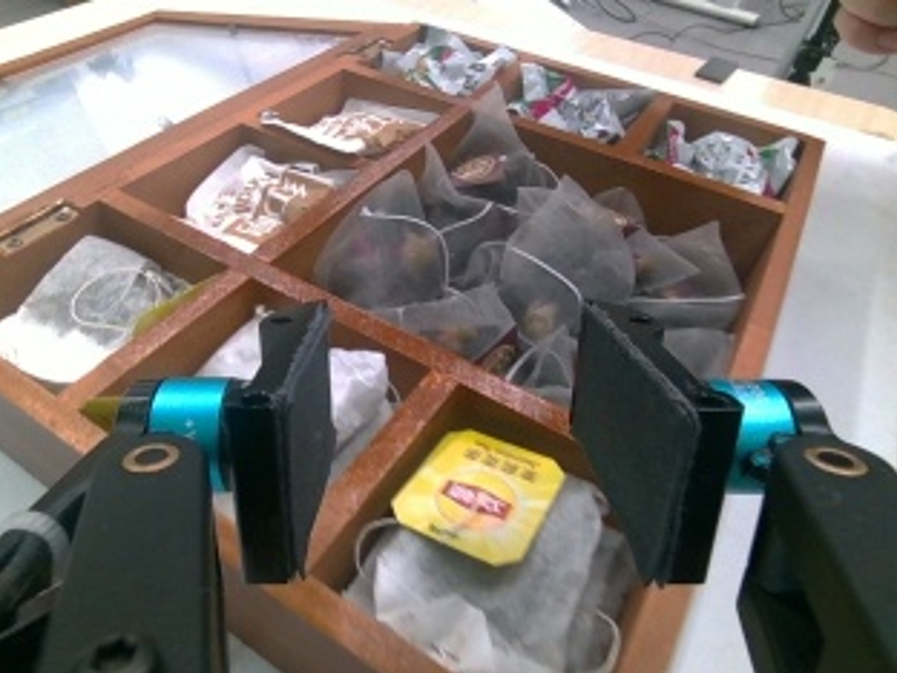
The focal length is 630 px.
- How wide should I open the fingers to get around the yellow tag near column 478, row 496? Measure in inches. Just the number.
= 1.1
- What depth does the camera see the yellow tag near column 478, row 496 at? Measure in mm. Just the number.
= 128
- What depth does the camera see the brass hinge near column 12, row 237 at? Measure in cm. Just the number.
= 17.9
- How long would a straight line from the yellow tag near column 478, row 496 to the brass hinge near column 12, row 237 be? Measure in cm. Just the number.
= 15.1
